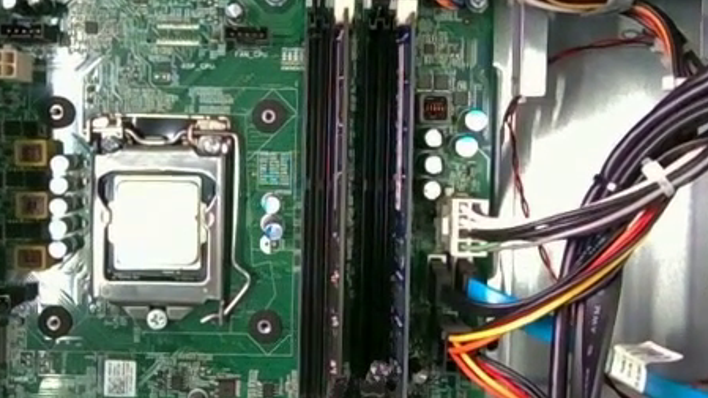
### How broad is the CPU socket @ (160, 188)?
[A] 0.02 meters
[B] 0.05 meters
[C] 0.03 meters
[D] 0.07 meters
B

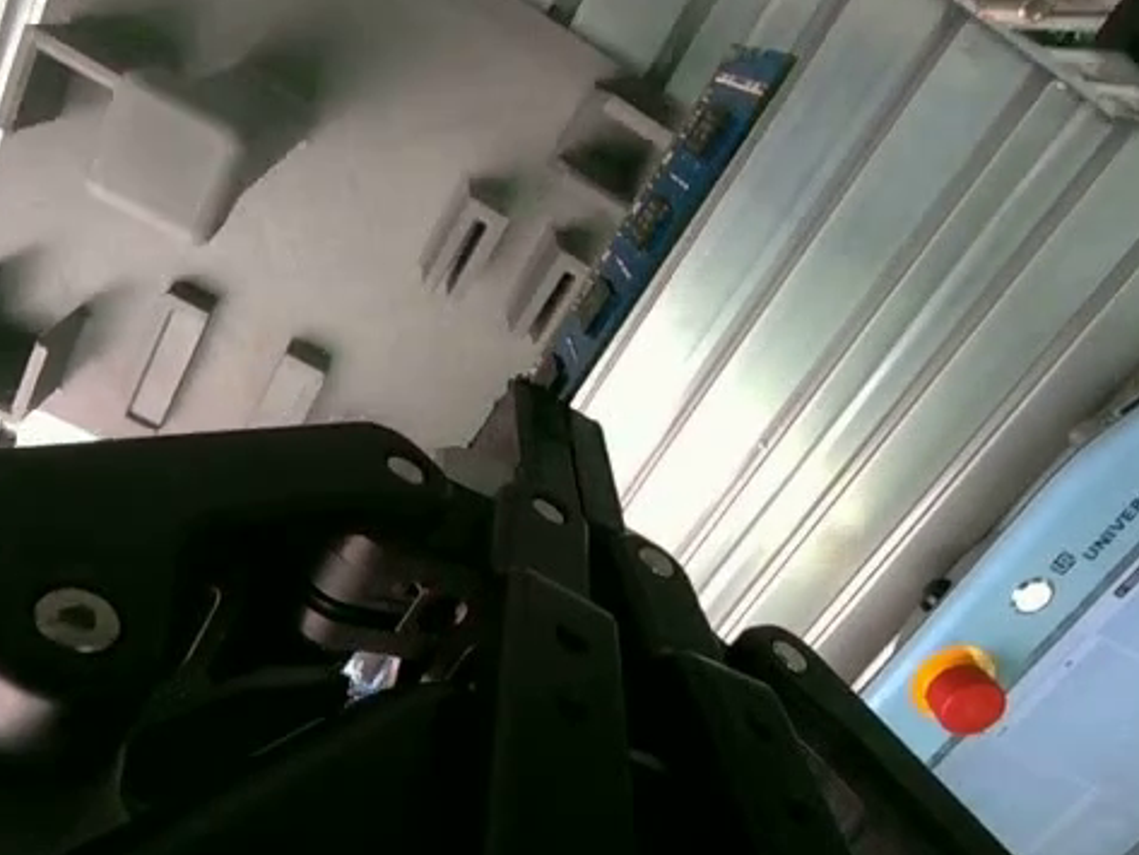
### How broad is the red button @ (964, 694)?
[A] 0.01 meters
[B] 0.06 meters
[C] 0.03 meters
C

